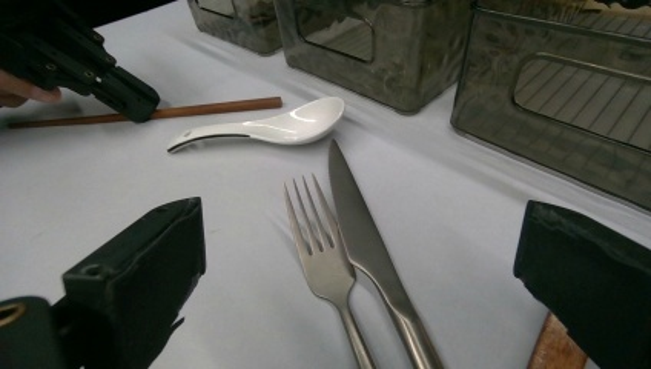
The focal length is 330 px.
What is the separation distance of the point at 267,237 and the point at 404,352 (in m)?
0.088

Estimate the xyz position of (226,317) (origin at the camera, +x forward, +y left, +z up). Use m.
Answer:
(0.153, 0.045, -0.061)

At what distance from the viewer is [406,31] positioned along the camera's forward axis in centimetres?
20.2

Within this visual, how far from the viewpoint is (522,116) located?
0.601 ft

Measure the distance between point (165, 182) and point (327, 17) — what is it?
167mm

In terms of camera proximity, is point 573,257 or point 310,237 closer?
point 573,257

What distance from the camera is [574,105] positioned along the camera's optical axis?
8.78 inches

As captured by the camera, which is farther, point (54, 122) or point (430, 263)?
point (54, 122)

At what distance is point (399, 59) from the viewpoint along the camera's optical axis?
0.216 metres

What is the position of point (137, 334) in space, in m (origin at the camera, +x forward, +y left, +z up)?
(0.060, 0.034, -0.027)

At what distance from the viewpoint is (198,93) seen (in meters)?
0.305

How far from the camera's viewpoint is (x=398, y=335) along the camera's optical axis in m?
0.138

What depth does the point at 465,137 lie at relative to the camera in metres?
0.216

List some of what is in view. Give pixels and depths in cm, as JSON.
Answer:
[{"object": "fork", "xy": [320, 249], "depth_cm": 17.1}, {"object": "knife", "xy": [367, 246], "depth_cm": 16.6}]

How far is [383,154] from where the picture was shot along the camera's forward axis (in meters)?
0.216

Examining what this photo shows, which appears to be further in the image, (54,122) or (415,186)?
(54,122)

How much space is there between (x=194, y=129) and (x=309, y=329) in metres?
0.167

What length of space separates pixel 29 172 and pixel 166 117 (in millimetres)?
107
